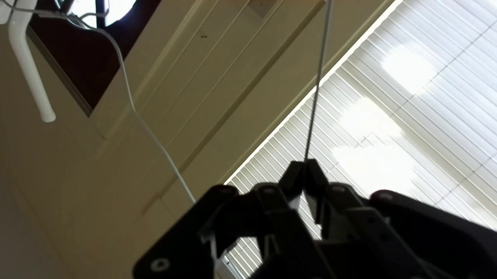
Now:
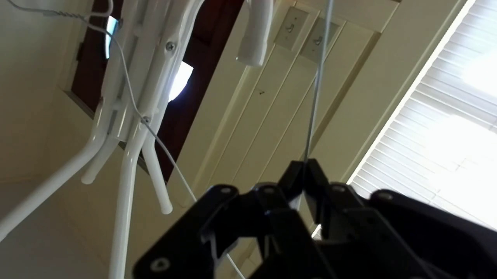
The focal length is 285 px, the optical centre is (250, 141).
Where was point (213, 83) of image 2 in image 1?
[157, 15]
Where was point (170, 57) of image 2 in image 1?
out of view
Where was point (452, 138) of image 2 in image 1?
[359, 117]
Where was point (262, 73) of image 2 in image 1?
[208, 16]
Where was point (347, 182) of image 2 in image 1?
[263, 141]
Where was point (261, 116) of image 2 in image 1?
[199, 61]
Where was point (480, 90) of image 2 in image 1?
[393, 79]
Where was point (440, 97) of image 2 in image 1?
[359, 78]
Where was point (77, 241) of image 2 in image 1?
out of view
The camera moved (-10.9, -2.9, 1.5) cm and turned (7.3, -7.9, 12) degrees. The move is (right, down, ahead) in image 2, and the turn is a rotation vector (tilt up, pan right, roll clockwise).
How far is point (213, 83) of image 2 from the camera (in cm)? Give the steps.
In image 1: (157, 15)
Lens distortion: small
With the camera's turn undone = (157, 15) rotated by (-7.3, 7.9, -12) degrees = (183, 76)
Shift in x = 183 - 213 = -30 px
Pixels from centre = 183 - 250 = -67 px
Depth = (focal length × move right - pixels from centre × move ahead) / shift = (285 × (-10.9) - (-67) × 1.5) / (-30) = (-3106.5 - (-100.5)) / (-30) = -3006 / (-30) = 100.2 cm
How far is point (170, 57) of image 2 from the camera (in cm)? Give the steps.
In image 1: out of view, so can't triangulate
Depth ≈ 28.1 cm
